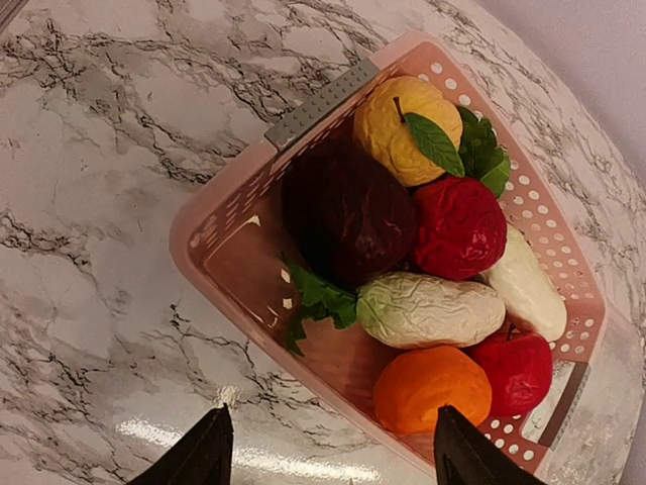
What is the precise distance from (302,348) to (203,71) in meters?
0.209

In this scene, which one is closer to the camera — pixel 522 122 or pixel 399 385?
pixel 399 385

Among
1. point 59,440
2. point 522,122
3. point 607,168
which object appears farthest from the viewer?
point 607,168

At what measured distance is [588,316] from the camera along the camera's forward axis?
24.9cm

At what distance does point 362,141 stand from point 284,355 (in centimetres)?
13.6

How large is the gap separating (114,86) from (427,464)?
1.020ft

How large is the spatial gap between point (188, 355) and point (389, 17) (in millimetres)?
349

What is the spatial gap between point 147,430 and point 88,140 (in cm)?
19.5

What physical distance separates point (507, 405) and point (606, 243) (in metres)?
0.371

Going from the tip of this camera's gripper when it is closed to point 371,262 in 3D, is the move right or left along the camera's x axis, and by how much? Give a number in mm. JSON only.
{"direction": "right", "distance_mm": 22}

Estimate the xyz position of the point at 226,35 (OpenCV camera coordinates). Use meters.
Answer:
(-0.081, -0.168, 0.225)

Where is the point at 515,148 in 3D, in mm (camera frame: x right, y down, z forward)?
(132, -71, 210)

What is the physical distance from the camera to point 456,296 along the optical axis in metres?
0.209

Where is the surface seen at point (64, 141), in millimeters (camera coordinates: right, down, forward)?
(-180, -73, 175)

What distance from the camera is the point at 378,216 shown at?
0.181m

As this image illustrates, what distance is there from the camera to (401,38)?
0.179m

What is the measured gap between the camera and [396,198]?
186 millimetres

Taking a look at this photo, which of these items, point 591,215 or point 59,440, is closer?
point 59,440

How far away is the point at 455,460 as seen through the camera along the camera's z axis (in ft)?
0.242

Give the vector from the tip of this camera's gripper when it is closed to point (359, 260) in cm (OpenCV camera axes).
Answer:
(1.6, -4.7, 9.2)

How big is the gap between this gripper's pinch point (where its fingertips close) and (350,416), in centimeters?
5.5

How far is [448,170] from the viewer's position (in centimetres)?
18.5

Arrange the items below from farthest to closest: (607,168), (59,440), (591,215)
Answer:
1. (607,168)
2. (591,215)
3. (59,440)

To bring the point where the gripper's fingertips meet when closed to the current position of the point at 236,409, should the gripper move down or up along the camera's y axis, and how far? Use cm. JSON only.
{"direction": "down", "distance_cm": 5.1}

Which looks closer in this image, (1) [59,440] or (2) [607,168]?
(1) [59,440]

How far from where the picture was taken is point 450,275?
0.213 meters

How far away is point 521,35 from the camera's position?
39.3 cm
